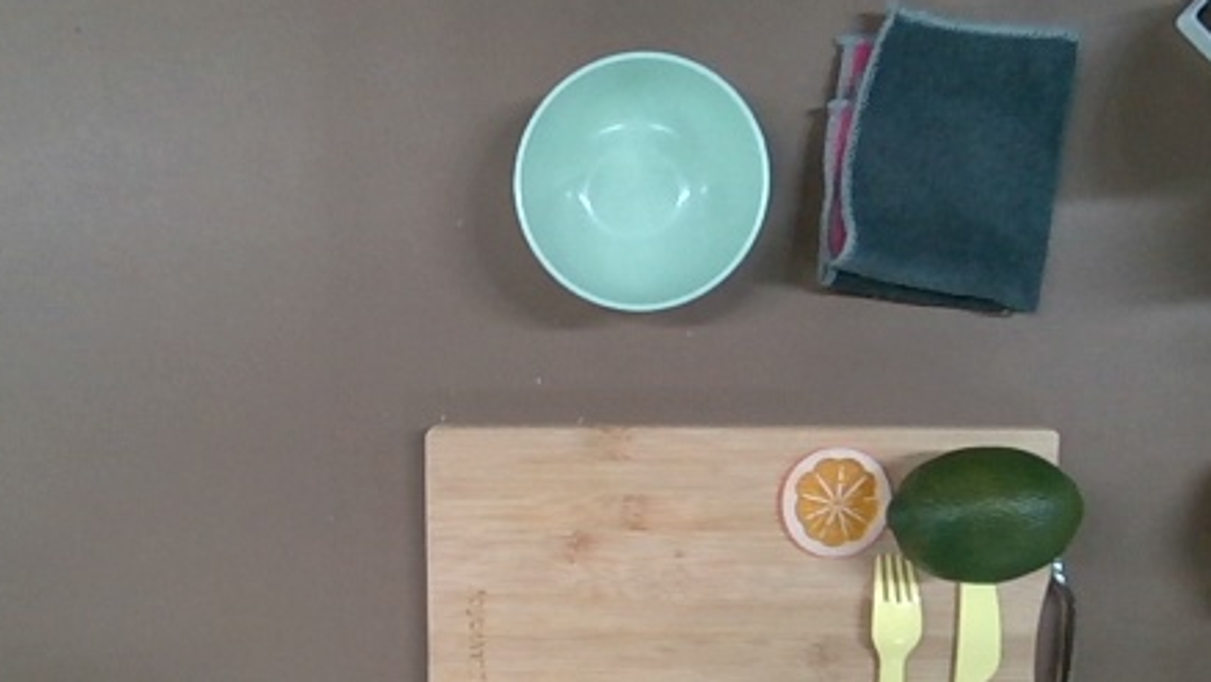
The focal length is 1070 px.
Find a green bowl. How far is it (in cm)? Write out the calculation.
Pixel: (644, 167)
Edges: (551, 272), (732, 91)
Size in the image = √((732 − 551)² + (272 − 91)²) = 256 px
Actual size ≈ 12.0 cm
Depth = focal length × actual size ÷ size in the image = 1070 × 12.0 ÷ 256 = 50.2 cm
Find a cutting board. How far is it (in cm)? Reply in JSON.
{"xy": [644, 661], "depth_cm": 57.4}
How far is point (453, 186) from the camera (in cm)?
56.0
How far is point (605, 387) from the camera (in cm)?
56.9
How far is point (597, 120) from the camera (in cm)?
52.5
